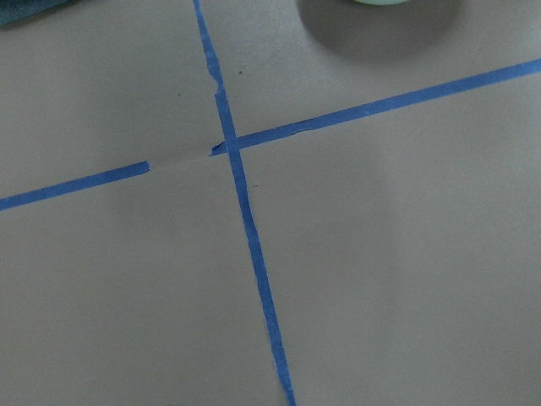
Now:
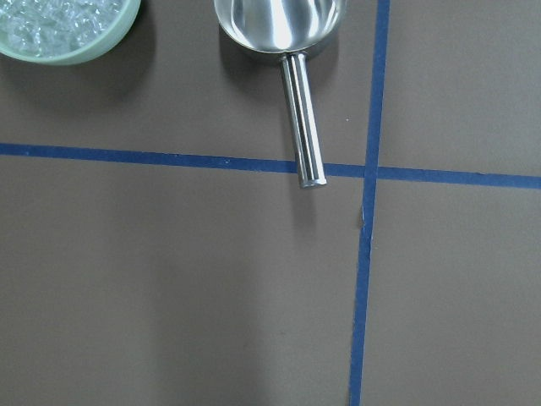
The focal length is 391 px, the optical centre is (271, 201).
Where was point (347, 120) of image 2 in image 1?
out of view
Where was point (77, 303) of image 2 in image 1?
[467, 249]
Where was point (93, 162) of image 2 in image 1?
[437, 101]
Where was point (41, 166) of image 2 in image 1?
[384, 122]
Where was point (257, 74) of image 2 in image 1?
out of view
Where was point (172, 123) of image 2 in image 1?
[505, 36]
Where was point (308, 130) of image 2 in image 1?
out of view
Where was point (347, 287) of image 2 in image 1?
out of view
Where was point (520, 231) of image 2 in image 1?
out of view
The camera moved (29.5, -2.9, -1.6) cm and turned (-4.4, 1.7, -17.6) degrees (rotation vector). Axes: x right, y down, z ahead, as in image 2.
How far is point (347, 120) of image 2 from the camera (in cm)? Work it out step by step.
In image 1: out of view, so can't triangulate
Estimated depth ≈ 31.8 cm
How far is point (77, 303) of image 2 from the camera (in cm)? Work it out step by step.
In image 1: (467, 249)
Lens distortion: small
Without the rotation = (467, 249) rotated by (4.4, -1.7, 17.6) degrees = (432, 272)
Shift in x = 432 - 77 = 355 px
Pixels from centre = 432 - 271 = 161 px
Depth = (focal length * move right - pixels from centre * move ahead) / shift = (391 * 29.5 - 161 * (-1.6)) / 355 = (11534.5 - (-257.6)) / 355 = 11792.1 / 355 = 33.2 cm
